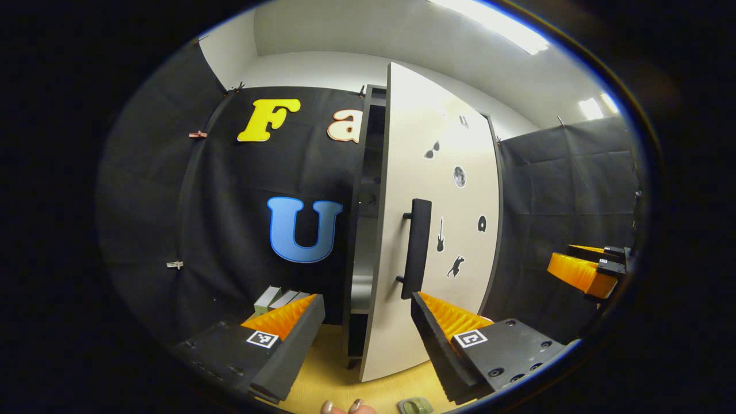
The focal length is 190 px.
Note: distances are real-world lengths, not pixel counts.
### The point at (241, 152) from the point at (343, 90), distance? Tell me briefly.
About 27.0 inches apart.

### Work out how much farther the point at (513, 237) lies from the camera than the point at (241, 152) does. Tell me briefly.
About 10.1 inches.

### the point at (343, 90) or the point at (460, 232) nearer to camera
Tell me briefly.
The point at (460, 232) is nearer the lens.

